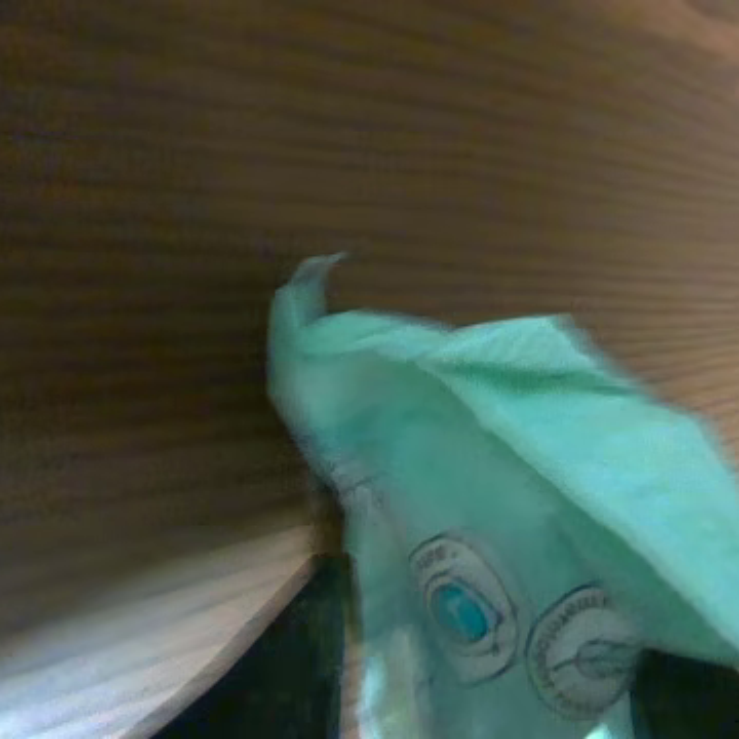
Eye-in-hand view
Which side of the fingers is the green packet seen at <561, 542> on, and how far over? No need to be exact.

0.01 m right, more or less.

